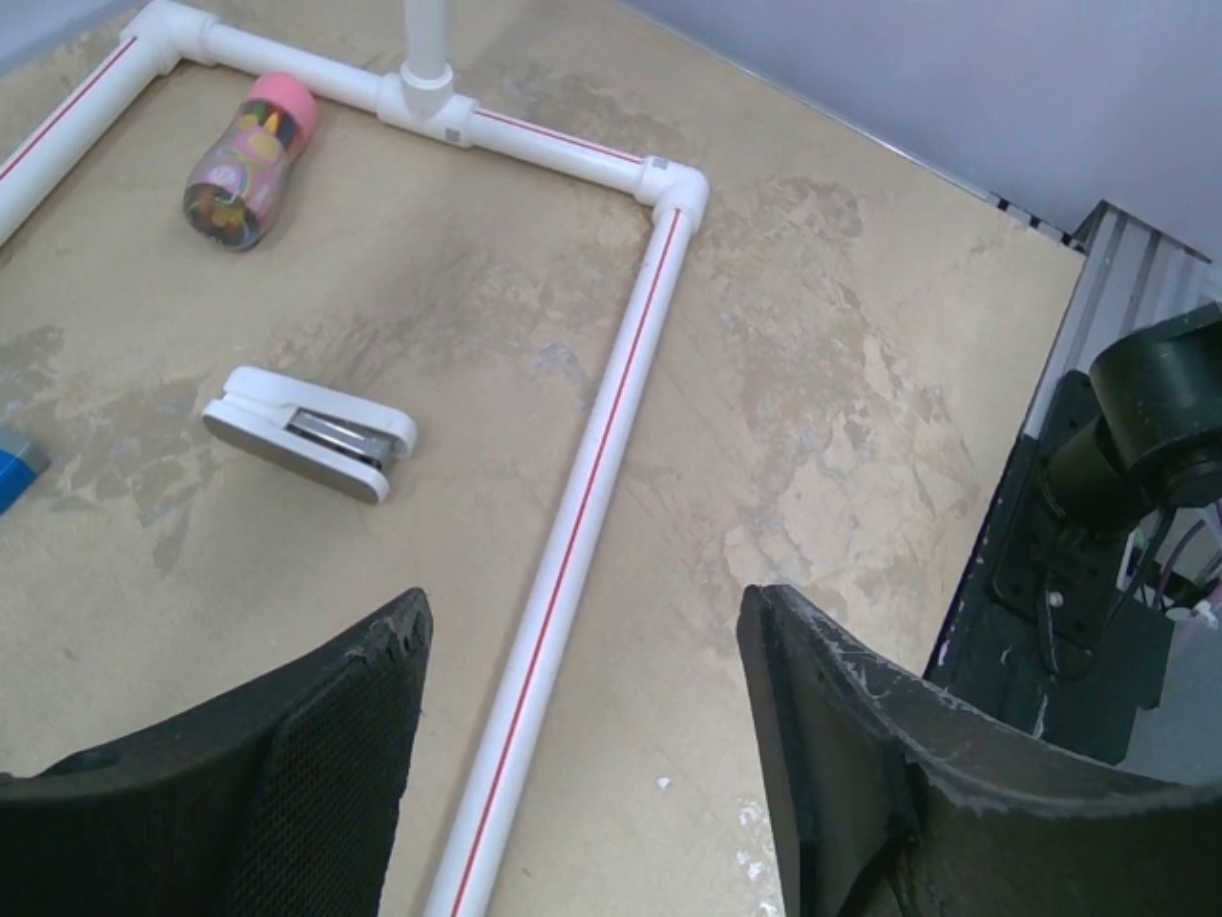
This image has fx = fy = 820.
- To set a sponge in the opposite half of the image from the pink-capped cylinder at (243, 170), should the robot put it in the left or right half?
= right
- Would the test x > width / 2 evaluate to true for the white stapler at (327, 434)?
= no
